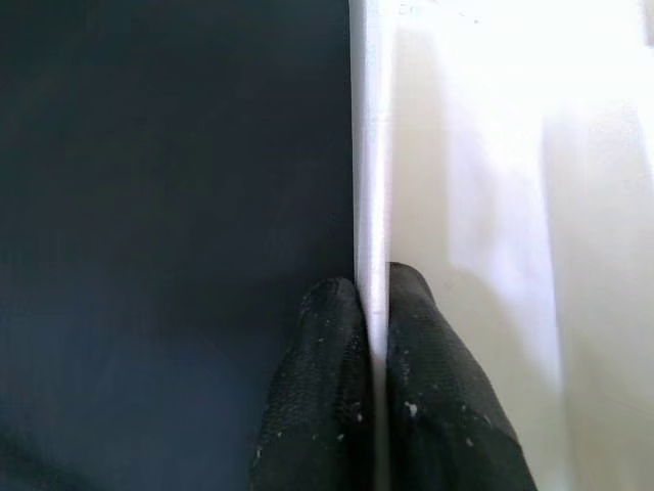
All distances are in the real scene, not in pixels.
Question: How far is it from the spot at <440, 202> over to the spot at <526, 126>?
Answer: 2.2 in

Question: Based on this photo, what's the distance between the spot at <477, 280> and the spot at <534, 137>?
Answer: 2.7 in

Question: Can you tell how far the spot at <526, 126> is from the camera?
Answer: 6.5 in

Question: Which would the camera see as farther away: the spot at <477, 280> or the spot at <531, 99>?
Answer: The spot at <531, 99>

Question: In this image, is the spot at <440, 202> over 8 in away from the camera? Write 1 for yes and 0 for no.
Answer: 0

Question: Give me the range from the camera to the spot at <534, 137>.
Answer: 6.5 in

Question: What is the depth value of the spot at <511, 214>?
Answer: 6.0 in

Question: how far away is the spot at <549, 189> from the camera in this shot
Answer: 6.2 in

